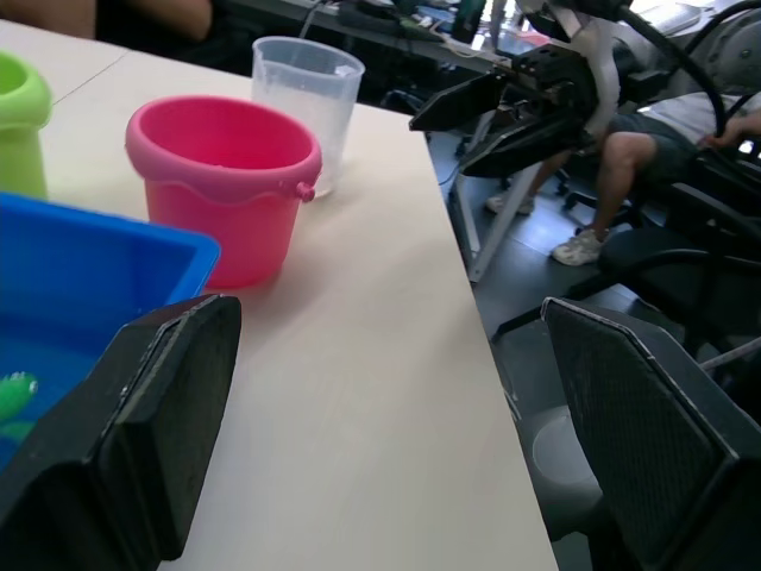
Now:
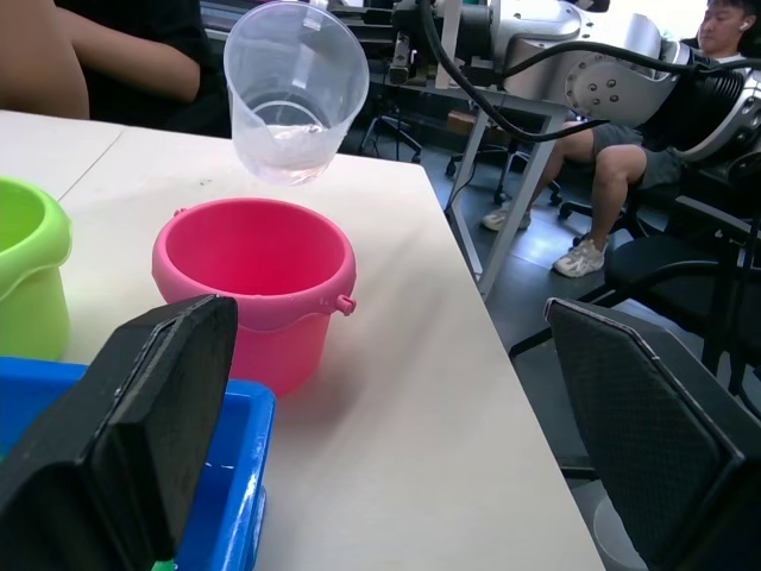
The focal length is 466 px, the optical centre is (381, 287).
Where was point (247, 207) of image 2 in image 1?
[227, 105]
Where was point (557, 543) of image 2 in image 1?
[485, 436]
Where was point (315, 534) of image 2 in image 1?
[255, 398]
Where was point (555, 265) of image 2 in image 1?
[553, 253]
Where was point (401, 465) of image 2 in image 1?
[348, 356]
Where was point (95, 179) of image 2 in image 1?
[91, 89]
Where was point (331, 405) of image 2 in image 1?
[289, 300]
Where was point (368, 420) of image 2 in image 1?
[323, 317]
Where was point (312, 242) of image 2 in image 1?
[286, 145]
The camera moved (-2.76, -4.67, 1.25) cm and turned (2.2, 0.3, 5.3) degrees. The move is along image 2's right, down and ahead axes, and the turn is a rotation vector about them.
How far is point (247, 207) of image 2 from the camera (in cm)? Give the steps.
Match in image 1: (227, 105)
Lens distortion: small
Without the rotation = (227, 105) rotated by (-2.2, -0.3, -5.3) degrees = (211, 140)
Disparity in y = 140 − 207 = -67 px
Pixels from centre = 140 − 287 = -147 px
Depth = (focal length × move down − pixels from centre × move ahead) / disparity = (466 × (-4.67) − (-147) × 1.25) / (-67) = (-2176.22 − (-183.75)) / (-67) = -1992.47 / (-67) = 29.7 cm
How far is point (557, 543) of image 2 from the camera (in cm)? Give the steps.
Match in image 1: (485, 436)
Lens distortion: small
Without the rotation = (485, 436) rotated by (-2.2, -0.3, -5.3) degrees = (498, 445)
Disparity in y = 445 − 543 = -98 px
Pixels from centre = 445 − 287 = 158 px
Depth = (focal length × move down − pixels from centre × move ahead) / disparity = (466 × (-4.67) − 158 × 1.25) / (-98) = (-2176.22 − 197.5) / (-98) = -2373.72 / (-98) = 24.2 cm
